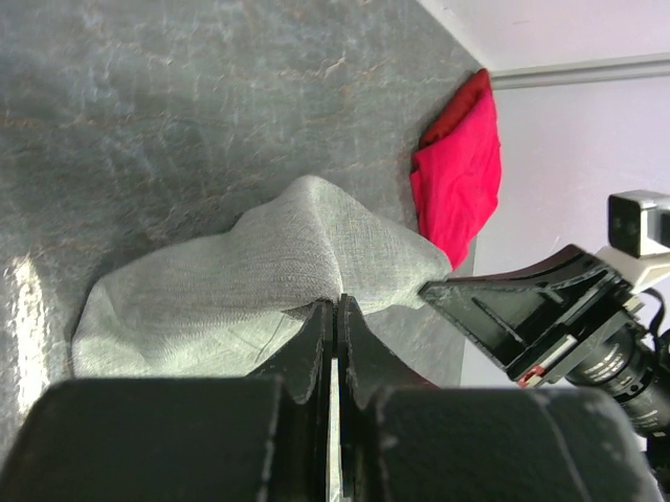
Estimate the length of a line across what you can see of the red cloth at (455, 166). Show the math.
Physical span ≈ 23.6 cm
Opposite edges: (450, 104), (463, 260)
Span in pixels = √((463 - 450)² + (260 - 104)²) = 157 px
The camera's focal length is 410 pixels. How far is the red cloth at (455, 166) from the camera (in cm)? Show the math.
Distance from the camera = focal length × physical span / span in pixels = 410 × 23.6 / 157 = 61.6 cm
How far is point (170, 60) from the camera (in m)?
0.24
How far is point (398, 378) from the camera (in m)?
0.08
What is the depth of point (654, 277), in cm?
27.2
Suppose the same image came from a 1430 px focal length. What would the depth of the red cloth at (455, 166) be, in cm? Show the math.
Distance from the camera = focal length × physical span / span in pixels = 1430 × 23.6 / 157 = 215.0 cm
